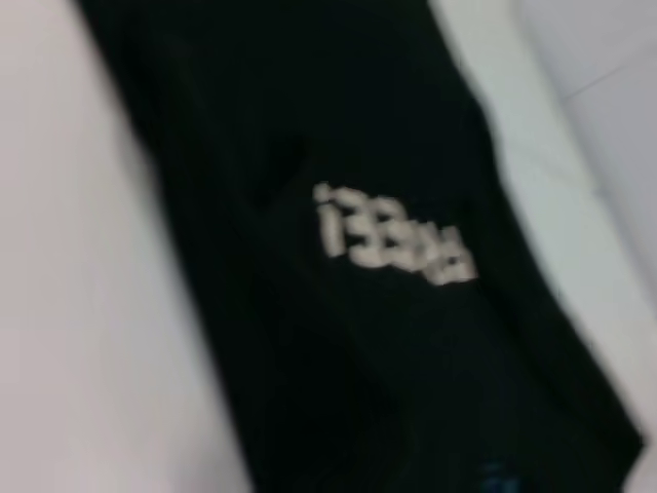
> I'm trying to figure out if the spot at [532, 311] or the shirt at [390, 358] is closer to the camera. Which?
shirt at [390, 358]
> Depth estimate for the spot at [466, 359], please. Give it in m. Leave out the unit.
0.414
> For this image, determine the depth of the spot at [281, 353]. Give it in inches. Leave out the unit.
10.8
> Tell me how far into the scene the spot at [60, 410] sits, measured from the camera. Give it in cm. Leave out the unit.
20.4
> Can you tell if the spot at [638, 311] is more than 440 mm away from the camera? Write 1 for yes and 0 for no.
1
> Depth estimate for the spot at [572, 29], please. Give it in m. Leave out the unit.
1.005
